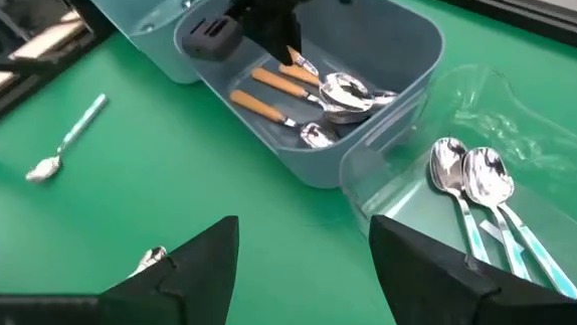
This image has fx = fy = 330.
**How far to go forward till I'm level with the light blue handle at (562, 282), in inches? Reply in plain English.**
Counting only the direction the gripper points, the light blue handle at (562, 282) is ahead of the jaw tips by 4.7 in.

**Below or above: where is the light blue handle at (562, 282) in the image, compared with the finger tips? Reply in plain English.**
In the image, the light blue handle at (562, 282) is below the finger tips.

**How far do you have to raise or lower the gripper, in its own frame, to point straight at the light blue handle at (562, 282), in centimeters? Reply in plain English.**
For the arm to point straight at the light blue handle at (562, 282), its up/down shift in the gripper's own frame is 12.1 cm down.

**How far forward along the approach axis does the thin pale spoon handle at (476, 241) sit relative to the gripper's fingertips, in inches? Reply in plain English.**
The remaining forward travel before the fingers are even with the thin pale spoon handle at (476, 241) is 6.3 in.

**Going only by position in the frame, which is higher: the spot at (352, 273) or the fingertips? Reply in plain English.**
In the frame, the fingertips appear higher than the spot at (352, 273).

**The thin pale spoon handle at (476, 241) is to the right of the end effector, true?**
Yep.

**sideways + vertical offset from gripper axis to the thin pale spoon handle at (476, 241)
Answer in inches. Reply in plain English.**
The sideways and vertical offset from the gripper's axis to the thin pale spoon handle at (476, 241) is 7.0 in right and 4.3 in down.

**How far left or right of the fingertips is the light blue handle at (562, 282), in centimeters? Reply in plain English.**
To be in line with the light blue handle at (562, 282), the fingertips should slide 22.7 cm right.

